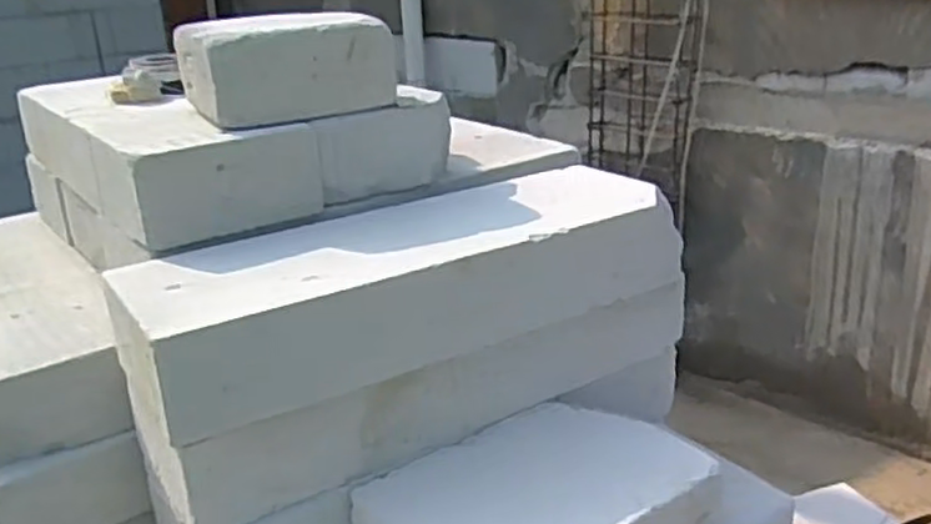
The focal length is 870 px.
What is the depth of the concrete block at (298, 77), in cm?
97.5
